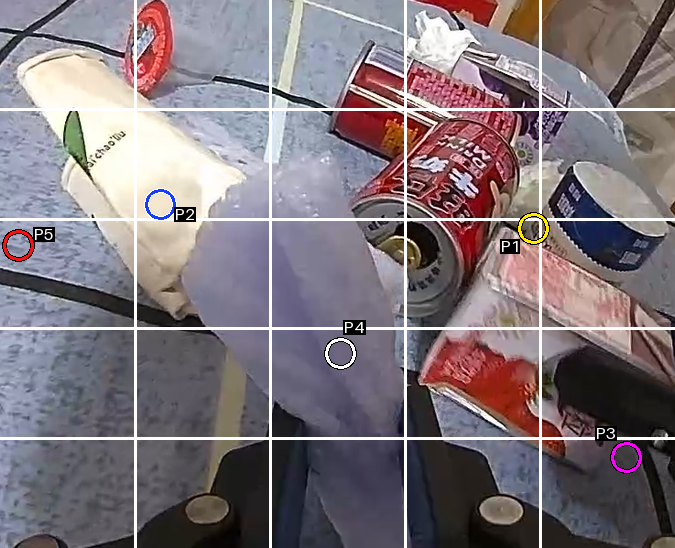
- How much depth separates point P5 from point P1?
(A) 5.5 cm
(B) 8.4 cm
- (A)
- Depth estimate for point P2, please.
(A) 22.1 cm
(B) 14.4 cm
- (B)
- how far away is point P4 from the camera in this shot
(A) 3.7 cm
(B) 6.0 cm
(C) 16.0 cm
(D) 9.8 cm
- (D)
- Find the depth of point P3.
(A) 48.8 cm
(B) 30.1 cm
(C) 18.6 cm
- (C)
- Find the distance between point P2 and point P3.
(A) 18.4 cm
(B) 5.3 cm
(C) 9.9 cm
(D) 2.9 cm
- (A)
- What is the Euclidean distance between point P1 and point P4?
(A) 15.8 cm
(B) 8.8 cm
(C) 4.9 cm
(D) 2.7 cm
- (A)
